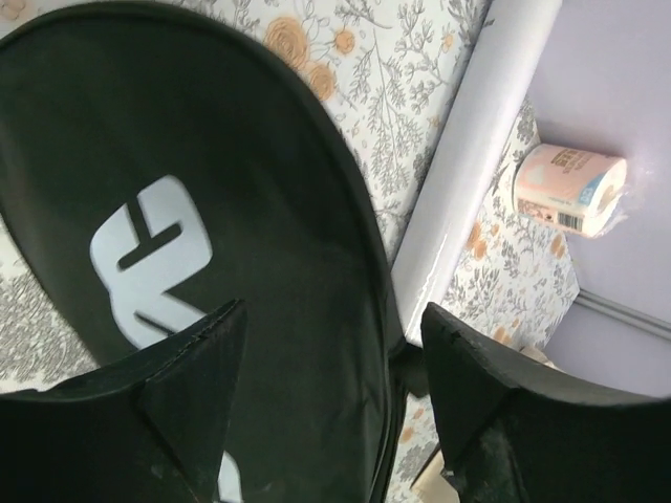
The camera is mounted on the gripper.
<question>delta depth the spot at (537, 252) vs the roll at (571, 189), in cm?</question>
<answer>19.0 centimetres.</answer>
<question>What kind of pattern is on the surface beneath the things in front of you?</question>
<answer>A floral and leaf print</answer>
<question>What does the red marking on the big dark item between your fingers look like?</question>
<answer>The marking is white, not red</answer>
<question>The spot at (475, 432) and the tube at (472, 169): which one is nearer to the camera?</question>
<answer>The spot at (475, 432).</answer>
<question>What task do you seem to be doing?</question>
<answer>Possibly handling a dark, soft-looking item</answer>
